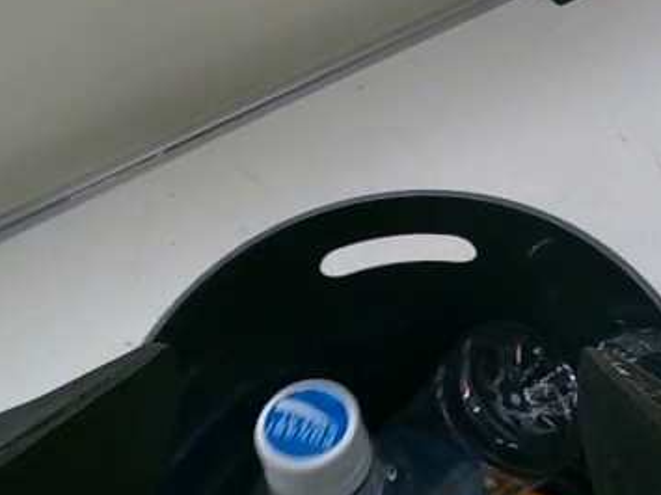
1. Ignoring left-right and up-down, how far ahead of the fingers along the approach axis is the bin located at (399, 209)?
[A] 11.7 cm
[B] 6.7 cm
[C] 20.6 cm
A
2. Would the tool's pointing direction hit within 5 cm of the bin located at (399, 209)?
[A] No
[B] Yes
A
